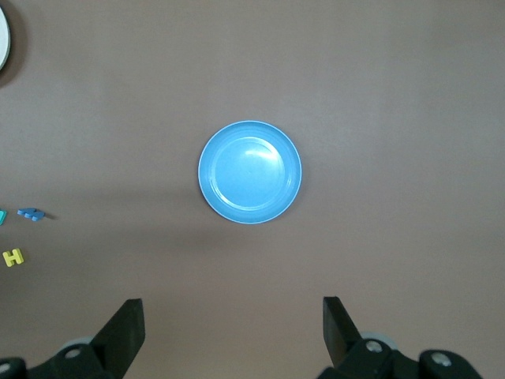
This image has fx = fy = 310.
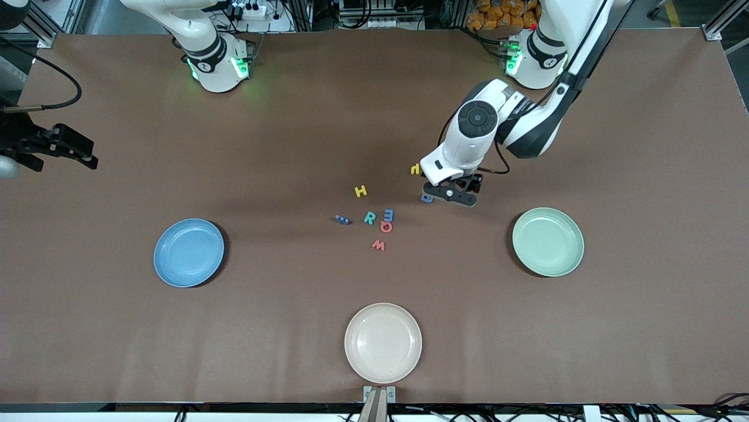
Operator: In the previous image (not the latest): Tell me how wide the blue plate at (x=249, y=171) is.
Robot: 20.0 cm.
